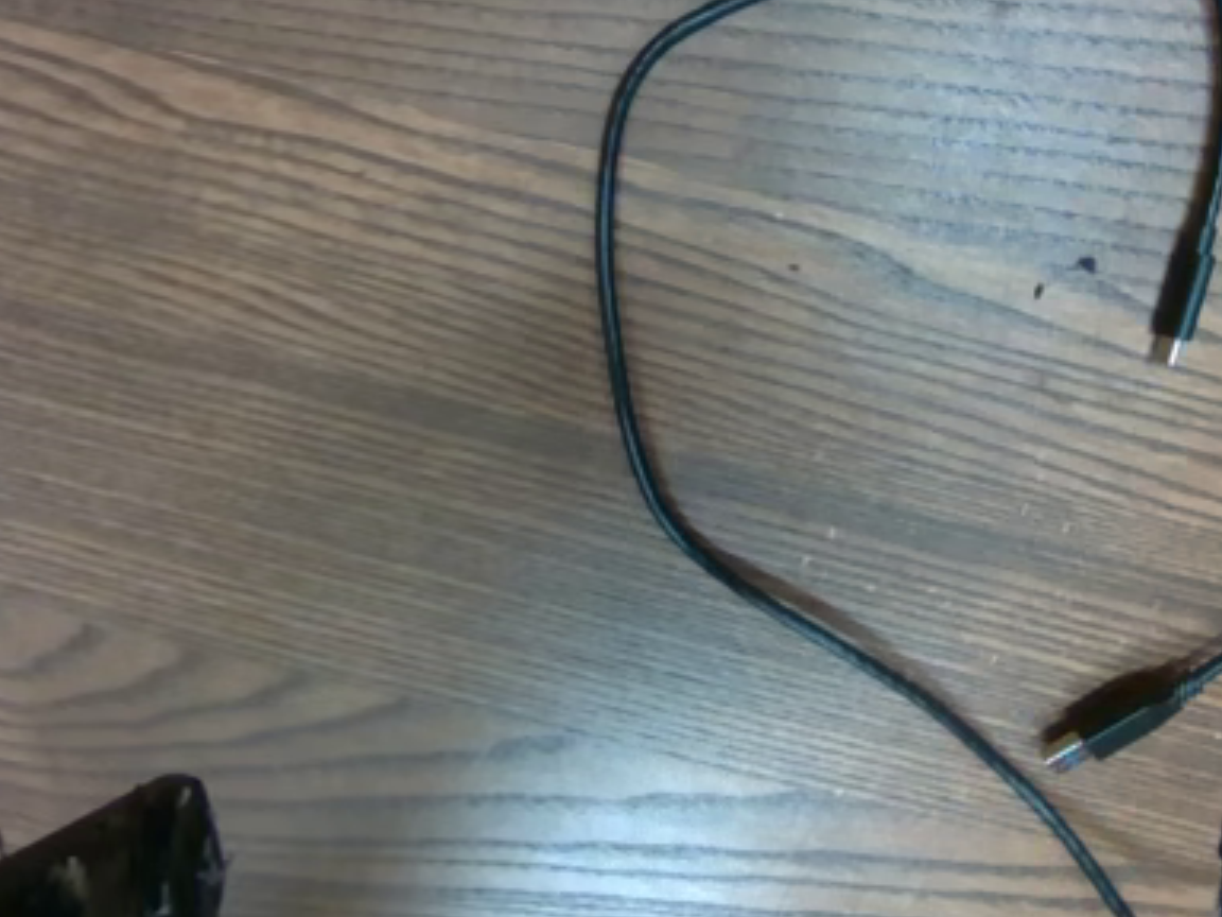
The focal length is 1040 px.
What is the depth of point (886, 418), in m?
0.284
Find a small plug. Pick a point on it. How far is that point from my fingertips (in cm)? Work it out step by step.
Where the fingertips would meet: pixel (722, 834), depth ≈ 9.5 cm
Small plug: pixel (1121, 714), depth ≈ 29.6 cm
Ahead = object depth − fingertip depth = 29.6 − 9.5 = 20.1 cm
Right of the fingertips ≈ 11.2 cm
Down from the fingertips ≈ 3.7 cm
Distance = √(ahead² + right² + down²) = √(20.1² + 11.2² + 3.7²) = 23.3 cm
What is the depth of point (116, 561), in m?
0.299
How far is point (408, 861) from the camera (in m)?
0.319
